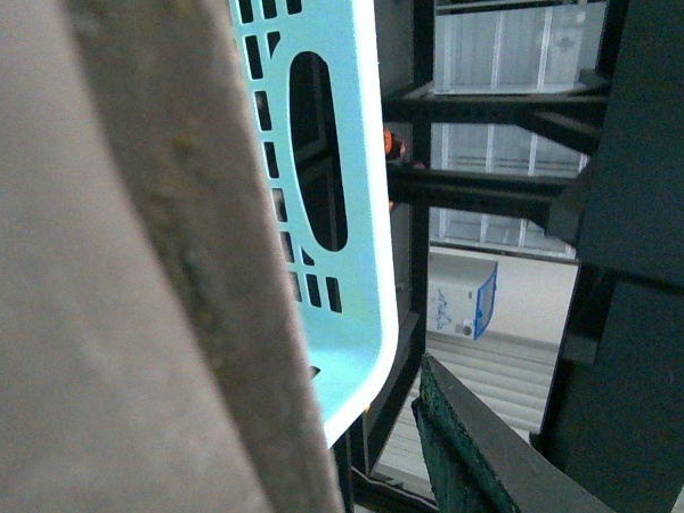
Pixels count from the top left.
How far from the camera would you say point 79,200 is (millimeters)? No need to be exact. 76mm, roughly.
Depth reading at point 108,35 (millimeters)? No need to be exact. It's about 80mm away.
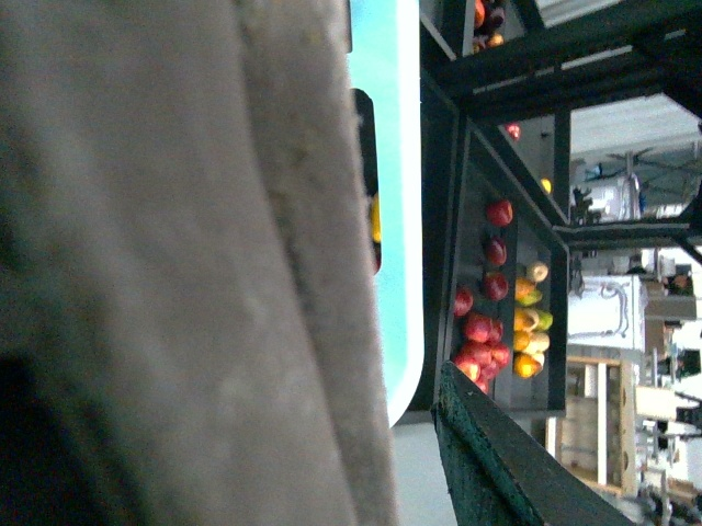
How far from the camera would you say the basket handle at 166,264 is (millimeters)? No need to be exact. 83mm, roughly.
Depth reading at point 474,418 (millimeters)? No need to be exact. It's about 80mm away.
